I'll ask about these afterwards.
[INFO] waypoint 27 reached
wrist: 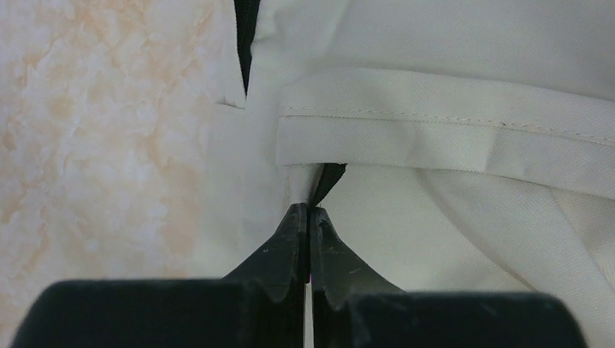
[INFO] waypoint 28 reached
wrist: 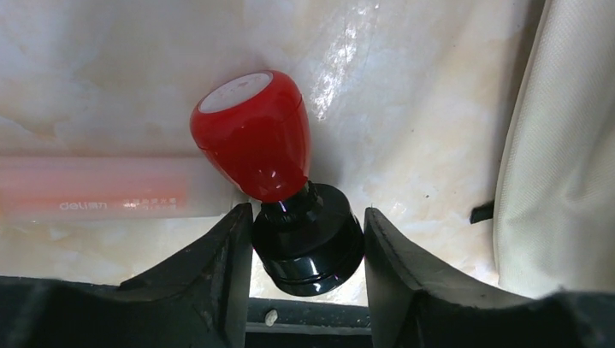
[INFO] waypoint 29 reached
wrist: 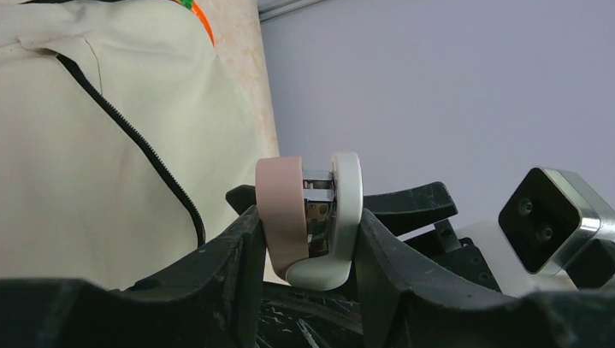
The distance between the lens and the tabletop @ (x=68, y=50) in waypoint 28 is 108 millimeters.
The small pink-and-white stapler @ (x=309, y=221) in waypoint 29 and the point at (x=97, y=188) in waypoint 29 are 126 millimeters apart.
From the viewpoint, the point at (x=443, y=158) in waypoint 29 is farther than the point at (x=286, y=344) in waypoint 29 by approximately 614 millimeters.
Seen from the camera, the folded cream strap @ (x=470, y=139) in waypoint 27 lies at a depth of 148 millimeters.
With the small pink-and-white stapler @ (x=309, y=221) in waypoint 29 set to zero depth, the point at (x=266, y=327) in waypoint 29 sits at 20 millimeters.
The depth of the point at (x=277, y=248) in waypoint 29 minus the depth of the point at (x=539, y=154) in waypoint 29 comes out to -577 millimeters.
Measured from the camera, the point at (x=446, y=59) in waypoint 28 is 144 millimeters away.
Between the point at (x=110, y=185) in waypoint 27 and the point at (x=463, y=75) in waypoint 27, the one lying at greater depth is the point at (x=110, y=185) in waypoint 27.
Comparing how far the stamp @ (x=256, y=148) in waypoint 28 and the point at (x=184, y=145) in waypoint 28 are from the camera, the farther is the point at (x=184, y=145) in waypoint 28.
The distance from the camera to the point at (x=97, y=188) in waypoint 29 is 192 millimeters.
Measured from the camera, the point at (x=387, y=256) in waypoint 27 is 168 millimeters away.
